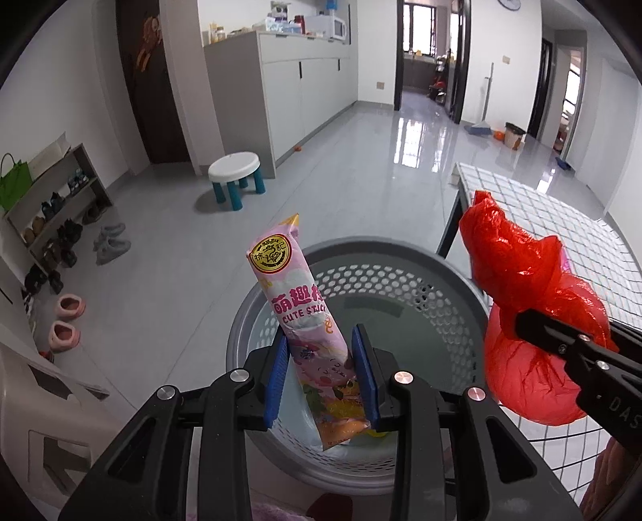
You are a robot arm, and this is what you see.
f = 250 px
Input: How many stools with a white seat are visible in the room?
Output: One
Input: Pixel <451, 152> and the white stool at <237, 172>: distance?
Output: 164.0cm
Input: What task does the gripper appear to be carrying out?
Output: Placing a packet into a basket
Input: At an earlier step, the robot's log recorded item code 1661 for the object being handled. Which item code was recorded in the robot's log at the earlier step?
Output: Item code 1661
Input: Say which is nearer to the lens: the white stool at <237, 172> or the grey perforated basket at <401, 289>.
Output: the grey perforated basket
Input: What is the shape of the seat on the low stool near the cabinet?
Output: The seat of the stool is round.
